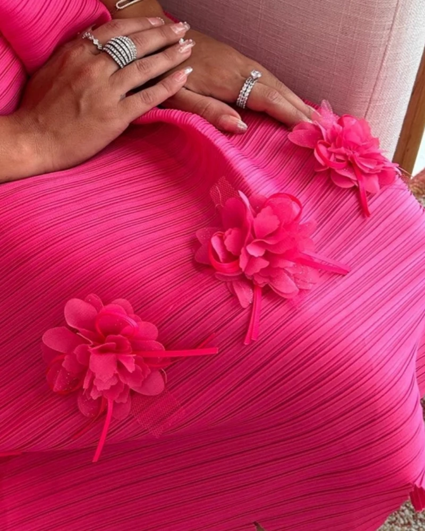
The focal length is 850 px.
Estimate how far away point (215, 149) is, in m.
0.54
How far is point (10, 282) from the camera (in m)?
0.51
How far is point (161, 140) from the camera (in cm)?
57.5
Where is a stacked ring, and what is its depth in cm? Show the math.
Location: (247, 88)
Edges: (238, 106), (257, 70)
Apparent span = sqrt((257 - 238)^2 + (106 - 70)^2) = 41 px
True span ≈ 2.8 cm
Distance = focal length * true span / apparent span = 850 * 2.8 / 41 = 58.0 cm
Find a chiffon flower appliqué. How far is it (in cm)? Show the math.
Location: (107, 358)
Edges: (43, 344), (214, 353)
Apparent span = sqrt((214 - 43)^2 + (353 - 344)^2) = 171 px
True span ≈ 9.7 cm
Distance = focal length * true span / apparent span = 850 * 9.7 / 171 = 48.2 cm
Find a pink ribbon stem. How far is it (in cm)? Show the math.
Location: (178, 353)
Edges: (133, 353), (217, 351)
Apparent span = sqrt((217 - 133)^2 + (353 - 351)^2) = 84 px
True span ≈ 4.8 cm
Distance = focal length * true span / apparent span = 850 * 4.8 / 84 = 48.6 cm
